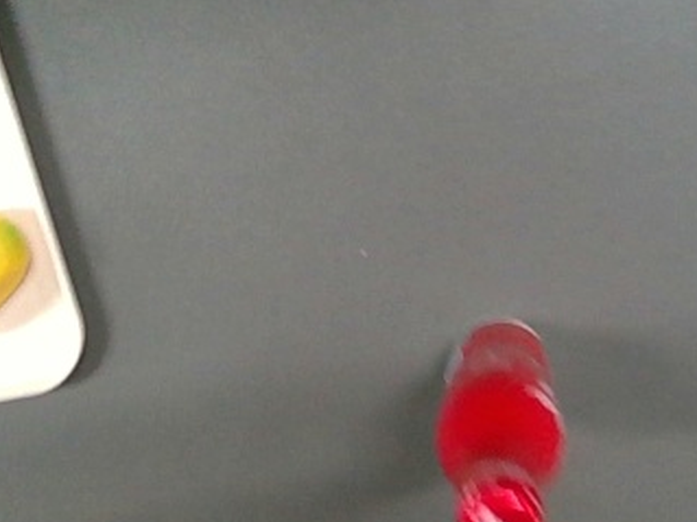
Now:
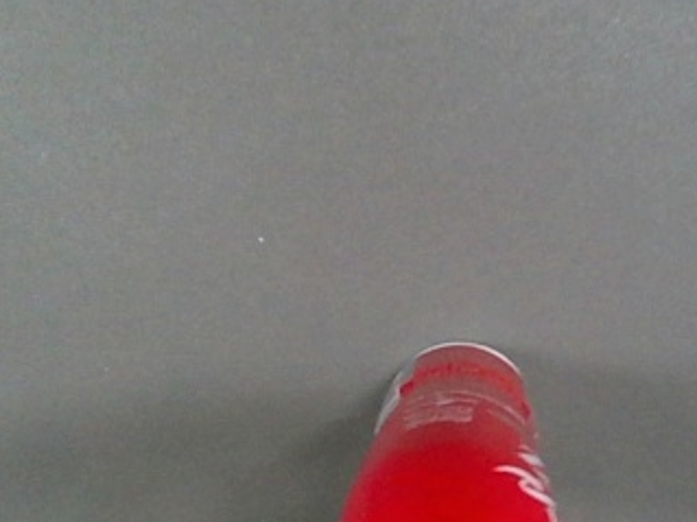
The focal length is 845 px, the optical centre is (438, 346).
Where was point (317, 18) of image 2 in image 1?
[398, 106]
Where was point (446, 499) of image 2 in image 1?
[490, 412]
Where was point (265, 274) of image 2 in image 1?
[367, 276]
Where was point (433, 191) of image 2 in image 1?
[479, 217]
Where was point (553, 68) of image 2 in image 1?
[558, 133]
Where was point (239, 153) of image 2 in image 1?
[348, 197]
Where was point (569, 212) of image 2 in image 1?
[571, 229]
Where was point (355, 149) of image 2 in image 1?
[425, 191]
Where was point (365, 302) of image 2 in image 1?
[435, 294]
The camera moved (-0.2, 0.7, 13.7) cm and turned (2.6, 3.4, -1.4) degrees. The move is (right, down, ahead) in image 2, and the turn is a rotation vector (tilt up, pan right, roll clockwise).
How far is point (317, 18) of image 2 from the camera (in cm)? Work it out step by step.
Match in image 1: (398, 106)
Lens distortion: small
Corrected for the turn = (398, 106) rotated by (-2.6, -3.4, 1.4) degrees = (354, 144)
Shift in y = 144 − 18 = 126 px
Pixels from centre = 144 − 346 = -202 px
Depth = (focal length × move down − pixels from centre × move ahead) / shift = (845 × 0.7 − (-202) × 13.7) / 126 = (591.5 − (-2767.4)) / 126 = 3358.9 / 126 = 26.7 cm
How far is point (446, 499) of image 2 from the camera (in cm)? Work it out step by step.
Match in image 1: (490, 412)
Lens distortion: small
Corrected for the turn = (490, 412) rotated by (-2.6, -3.4, 1.4) degrees = (438, 451)
Shift in y = 451 − 499 = -48 px
Pixels from centre = 451 − 346 = 105 px
Depth = (focal length × move down − pixels from centre × move ahead) / shift = (845 × 0.7 − 105 × 13.7) / (-48) = (591.5 − 1438.5) / (-48) = -847 / (-48) = 17.6 cm
